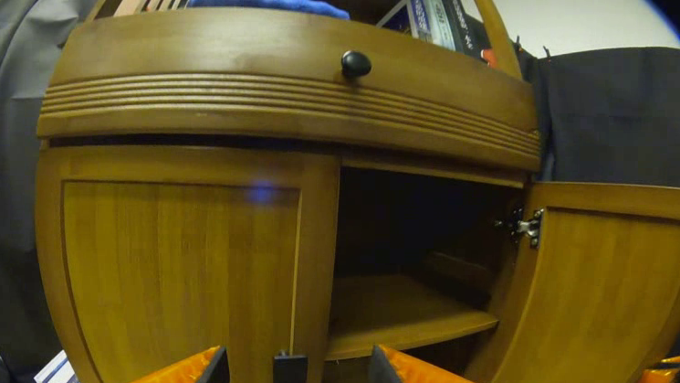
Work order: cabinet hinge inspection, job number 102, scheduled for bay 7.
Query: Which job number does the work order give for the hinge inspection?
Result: Job number 102
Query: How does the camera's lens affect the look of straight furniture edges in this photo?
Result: The wide-angle lens makes them look curved.
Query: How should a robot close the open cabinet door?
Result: Push it gently around its hinge.
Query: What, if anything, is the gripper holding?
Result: The gripper isn't holding anything.
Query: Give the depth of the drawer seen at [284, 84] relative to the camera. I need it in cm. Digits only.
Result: 21.6
